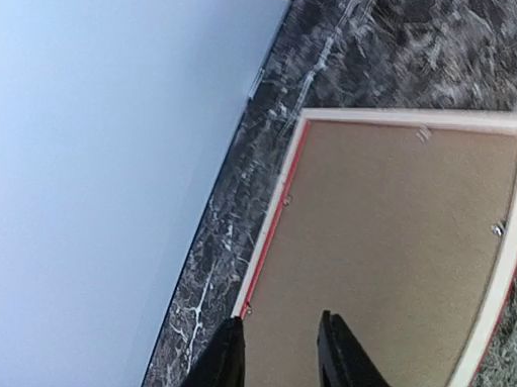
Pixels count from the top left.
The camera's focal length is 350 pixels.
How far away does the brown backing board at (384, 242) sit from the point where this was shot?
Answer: 0.371 metres
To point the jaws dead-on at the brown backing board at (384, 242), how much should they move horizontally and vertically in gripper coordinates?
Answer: 0.123 metres right; 0.162 metres down
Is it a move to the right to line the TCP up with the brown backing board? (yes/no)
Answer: Yes
